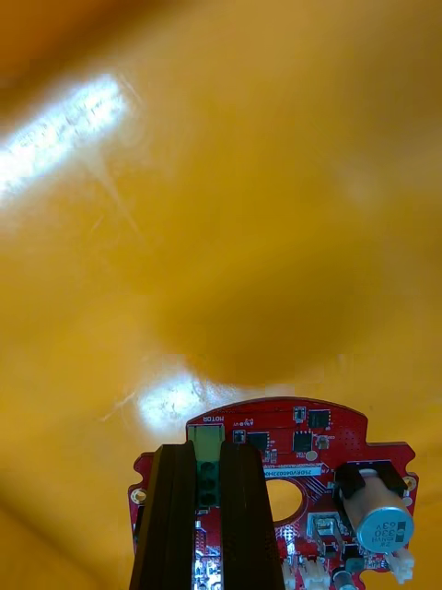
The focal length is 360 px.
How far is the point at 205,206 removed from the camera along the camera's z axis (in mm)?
124

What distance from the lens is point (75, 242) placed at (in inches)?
5.06

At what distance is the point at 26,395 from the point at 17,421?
18 millimetres

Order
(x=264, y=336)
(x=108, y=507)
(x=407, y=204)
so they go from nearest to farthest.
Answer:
(x=407, y=204), (x=264, y=336), (x=108, y=507)

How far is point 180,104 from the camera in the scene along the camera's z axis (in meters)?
0.11

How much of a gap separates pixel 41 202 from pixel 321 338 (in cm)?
11.9

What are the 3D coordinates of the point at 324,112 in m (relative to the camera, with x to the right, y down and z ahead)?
(0.035, -0.054, 0.112)

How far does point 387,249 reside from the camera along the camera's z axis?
0.13 meters

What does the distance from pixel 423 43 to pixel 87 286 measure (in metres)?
0.13

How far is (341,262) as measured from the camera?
0.444 feet

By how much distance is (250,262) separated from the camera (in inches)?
5.28

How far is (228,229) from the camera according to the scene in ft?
0.42

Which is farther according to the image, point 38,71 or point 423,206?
point 423,206

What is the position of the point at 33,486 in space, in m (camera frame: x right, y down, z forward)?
(-0.094, 0.105, 0.188)

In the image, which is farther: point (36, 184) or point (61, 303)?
point (61, 303)

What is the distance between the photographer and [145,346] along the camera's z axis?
0.490 feet

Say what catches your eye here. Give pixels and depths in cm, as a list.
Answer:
- round red circuit board [304,443]: 11.8 cm

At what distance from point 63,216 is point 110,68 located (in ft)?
0.16
